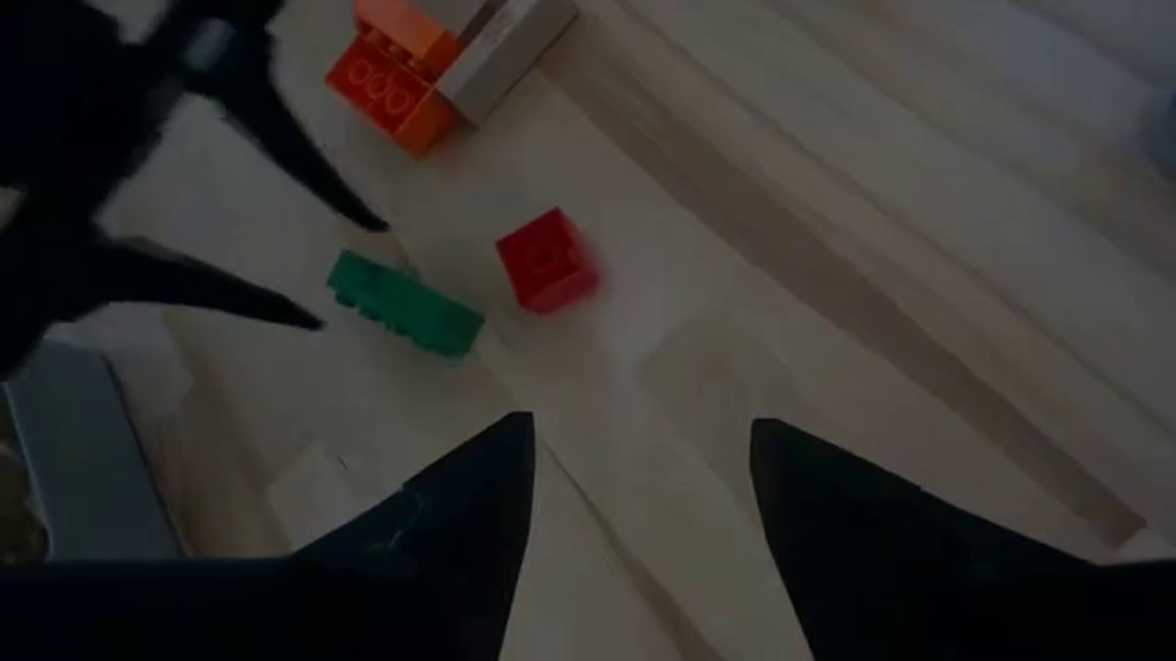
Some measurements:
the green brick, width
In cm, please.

about 2cm

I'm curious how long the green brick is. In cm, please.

about 7cm

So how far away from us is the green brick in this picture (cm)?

about 25cm

